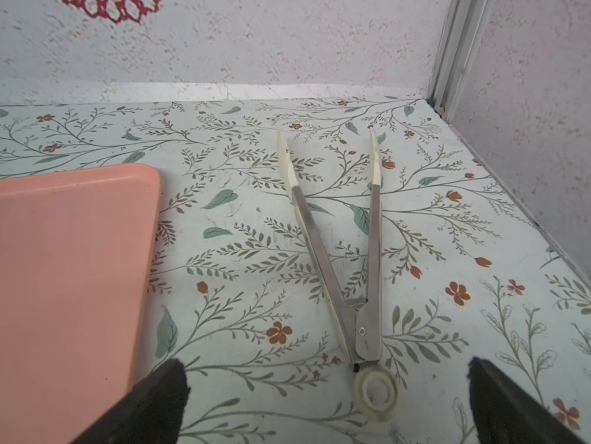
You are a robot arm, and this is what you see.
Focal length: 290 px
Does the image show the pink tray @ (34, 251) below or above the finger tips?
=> Above.
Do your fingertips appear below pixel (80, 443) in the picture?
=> No.
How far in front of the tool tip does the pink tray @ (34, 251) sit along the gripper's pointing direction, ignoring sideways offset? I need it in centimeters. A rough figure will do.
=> 11
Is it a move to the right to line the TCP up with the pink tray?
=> No.
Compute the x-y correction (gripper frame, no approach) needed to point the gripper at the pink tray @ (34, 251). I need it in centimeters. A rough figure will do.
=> 21 left, 3 down
